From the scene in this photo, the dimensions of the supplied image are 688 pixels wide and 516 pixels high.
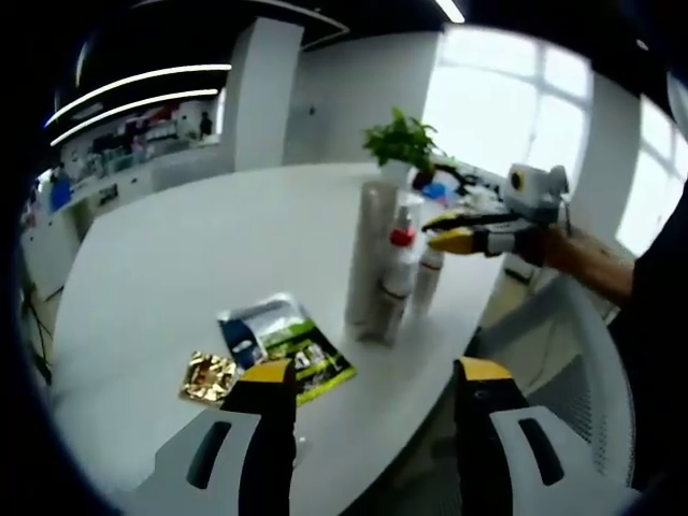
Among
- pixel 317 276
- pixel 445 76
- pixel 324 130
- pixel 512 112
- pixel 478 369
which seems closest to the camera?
pixel 478 369

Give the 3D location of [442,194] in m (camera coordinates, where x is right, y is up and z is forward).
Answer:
(0.322, 0.302, 0.902)

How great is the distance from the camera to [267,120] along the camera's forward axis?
7.042 ft

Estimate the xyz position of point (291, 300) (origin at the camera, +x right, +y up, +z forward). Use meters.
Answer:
(-0.105, -0.050, 0.309)

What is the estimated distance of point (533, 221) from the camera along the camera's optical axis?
20.9cm

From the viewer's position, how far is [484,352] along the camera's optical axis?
0.913 ft

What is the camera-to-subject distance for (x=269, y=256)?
389mm

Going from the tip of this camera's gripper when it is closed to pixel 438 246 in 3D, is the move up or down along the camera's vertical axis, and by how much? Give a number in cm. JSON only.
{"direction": "up", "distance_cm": 7.1}

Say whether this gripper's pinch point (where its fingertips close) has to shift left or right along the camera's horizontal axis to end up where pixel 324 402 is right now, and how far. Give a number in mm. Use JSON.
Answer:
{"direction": "left", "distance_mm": 40}

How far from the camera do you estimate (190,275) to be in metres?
0.304

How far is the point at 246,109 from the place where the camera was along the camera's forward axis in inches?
72.59

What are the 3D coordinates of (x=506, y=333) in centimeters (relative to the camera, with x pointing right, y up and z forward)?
(19.1, -9.3, 25.9)

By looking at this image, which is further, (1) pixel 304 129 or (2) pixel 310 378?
(1) pixel 304 129

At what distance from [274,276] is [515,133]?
2.305 m

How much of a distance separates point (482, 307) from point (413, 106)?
7.878 feet

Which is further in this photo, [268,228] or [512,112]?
[512,112]

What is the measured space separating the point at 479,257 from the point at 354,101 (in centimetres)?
266.5

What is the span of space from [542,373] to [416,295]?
7.81 inches

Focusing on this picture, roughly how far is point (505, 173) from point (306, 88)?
9.245ft

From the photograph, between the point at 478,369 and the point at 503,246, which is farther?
the point at 503,246

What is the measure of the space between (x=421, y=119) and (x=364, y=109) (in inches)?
28.60

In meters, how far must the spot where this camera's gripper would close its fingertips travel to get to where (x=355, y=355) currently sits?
0.139

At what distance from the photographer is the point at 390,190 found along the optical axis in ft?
0.634

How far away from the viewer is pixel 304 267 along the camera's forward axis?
0.382 meters

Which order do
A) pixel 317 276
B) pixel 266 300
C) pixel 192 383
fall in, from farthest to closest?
pixel 317 276 > pixel 266 300 > pixel 192 383

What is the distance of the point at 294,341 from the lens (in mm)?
249

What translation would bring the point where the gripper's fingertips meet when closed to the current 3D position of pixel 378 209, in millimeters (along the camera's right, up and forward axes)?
(13, 97, 62)
